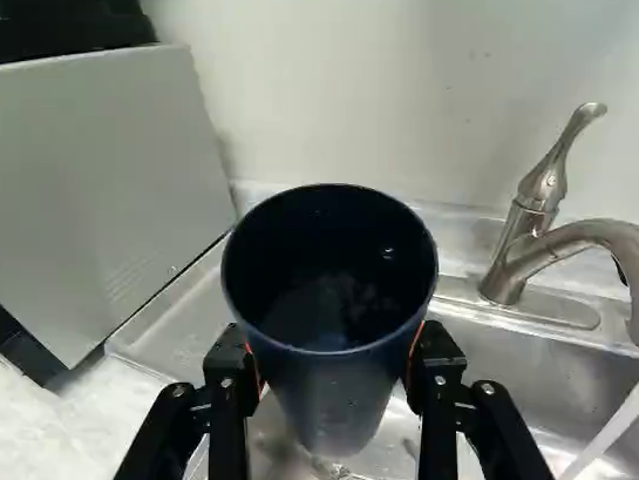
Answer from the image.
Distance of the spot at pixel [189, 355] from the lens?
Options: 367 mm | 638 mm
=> 367 mm
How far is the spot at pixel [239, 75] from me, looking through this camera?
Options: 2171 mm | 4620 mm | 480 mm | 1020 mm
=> 480 mm
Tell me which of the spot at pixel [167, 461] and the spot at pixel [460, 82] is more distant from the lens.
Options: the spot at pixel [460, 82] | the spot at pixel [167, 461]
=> the spot at pixel [460, 82]
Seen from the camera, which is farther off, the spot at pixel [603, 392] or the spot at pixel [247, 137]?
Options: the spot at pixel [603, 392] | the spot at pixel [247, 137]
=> the spot at pixel [247, 137]
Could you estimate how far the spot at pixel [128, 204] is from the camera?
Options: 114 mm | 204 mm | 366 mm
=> 366 mm
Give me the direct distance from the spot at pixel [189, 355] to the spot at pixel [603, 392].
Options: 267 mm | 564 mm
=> 564 mm
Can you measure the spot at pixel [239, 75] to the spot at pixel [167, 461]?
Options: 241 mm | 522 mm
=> 522 mm
